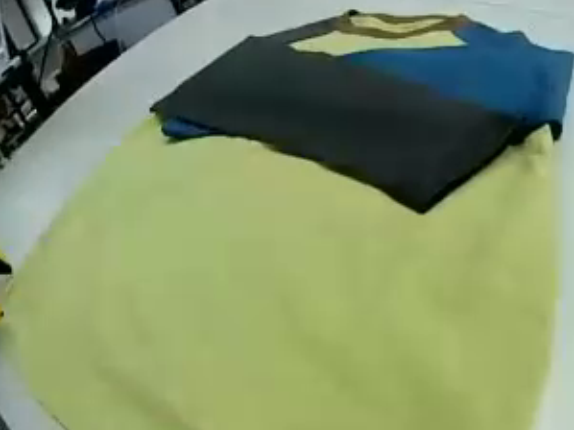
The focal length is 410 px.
estimated 3D distance, the point at (229, 302) to the point at (231, 373) (centimeters) ... 4
the point at (429, 294) to the point at (333, 133) dist (centimeters) ... 13
the point at (283, 327) range from camera (centimeters) ... 16
